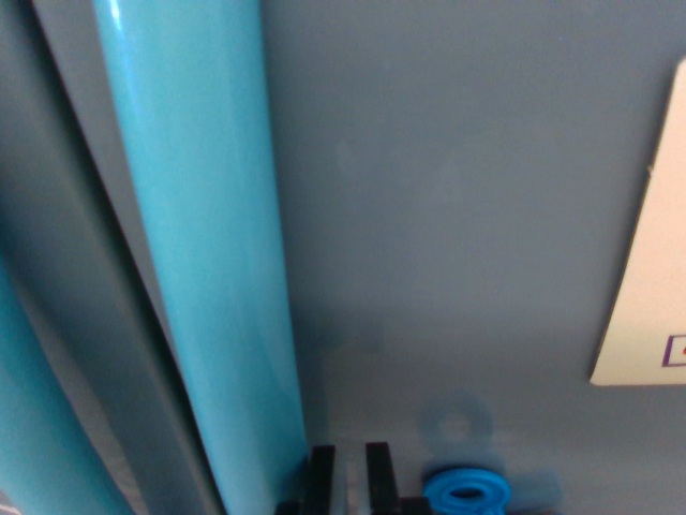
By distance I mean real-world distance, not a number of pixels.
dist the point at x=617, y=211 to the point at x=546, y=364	0.05 m
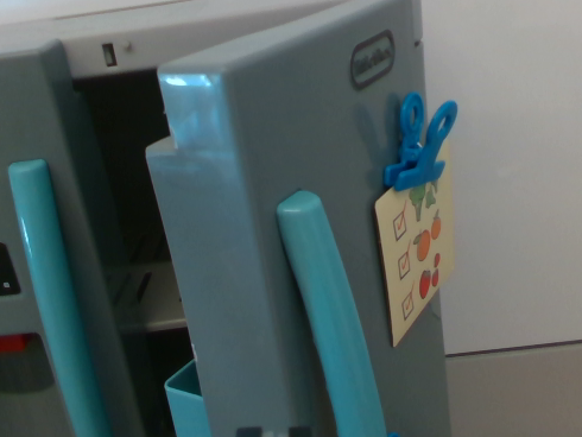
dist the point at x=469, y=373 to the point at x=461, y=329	0.04 m
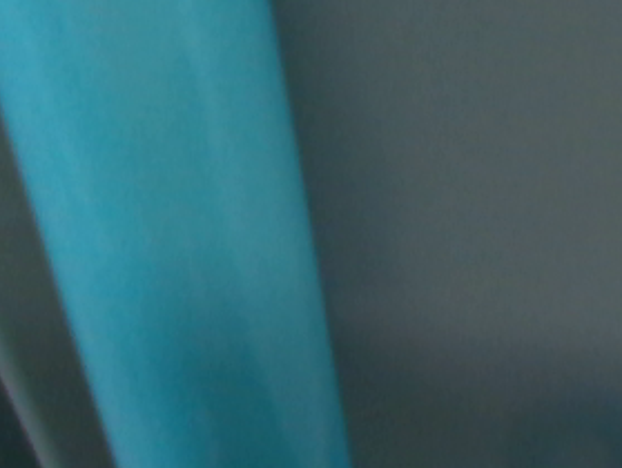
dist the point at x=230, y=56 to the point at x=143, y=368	0.03 m
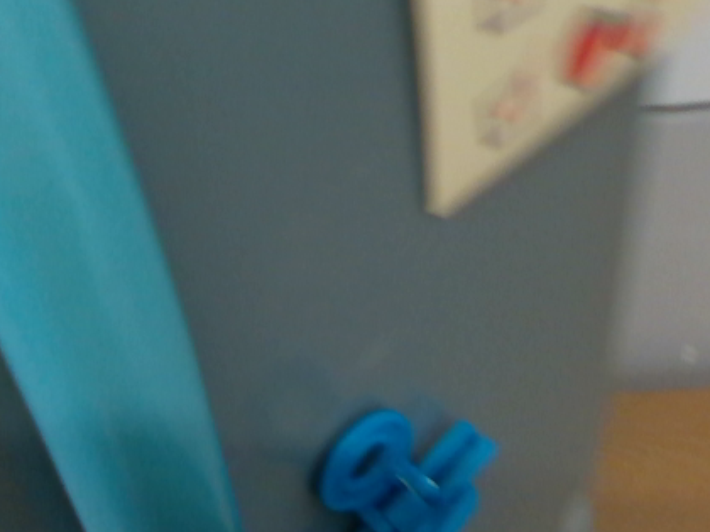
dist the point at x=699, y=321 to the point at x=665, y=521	0.09 m
